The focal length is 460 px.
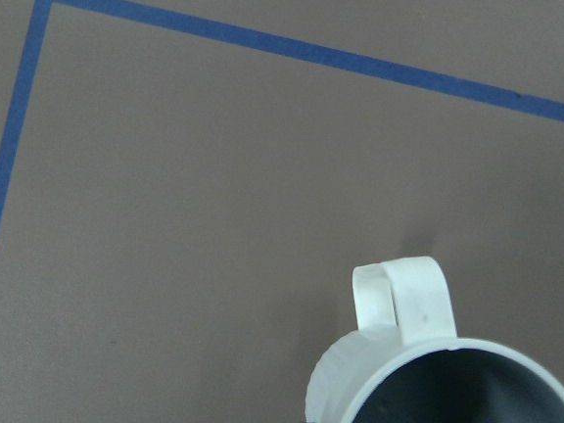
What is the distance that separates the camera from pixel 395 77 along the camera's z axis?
0.801ft

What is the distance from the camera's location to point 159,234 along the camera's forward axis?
25.5 cm

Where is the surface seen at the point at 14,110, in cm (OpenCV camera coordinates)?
(-15.1, -5.7, 25.9)

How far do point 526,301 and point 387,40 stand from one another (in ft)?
0.522

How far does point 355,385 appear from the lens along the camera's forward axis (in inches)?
6.26

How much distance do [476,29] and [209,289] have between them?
0.664 ft

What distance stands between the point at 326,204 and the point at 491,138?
0.095m

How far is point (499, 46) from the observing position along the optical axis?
0.240 meters

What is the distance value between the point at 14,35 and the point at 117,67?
0.062m

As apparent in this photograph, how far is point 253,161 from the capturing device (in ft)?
0.823

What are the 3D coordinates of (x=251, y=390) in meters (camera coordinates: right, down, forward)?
(-0.017, 0.099, 0.254)

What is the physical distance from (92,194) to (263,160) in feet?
0.322

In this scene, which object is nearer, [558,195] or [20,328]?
[558,195]

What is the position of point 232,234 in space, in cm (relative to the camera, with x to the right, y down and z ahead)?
(-2.7, 1.3, 25.3)

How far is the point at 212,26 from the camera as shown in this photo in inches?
9.86

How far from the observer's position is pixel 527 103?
9.44 inches

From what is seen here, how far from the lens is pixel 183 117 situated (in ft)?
0.829

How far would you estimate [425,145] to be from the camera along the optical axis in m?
0.244

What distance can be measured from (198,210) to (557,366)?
21.3 centimetres
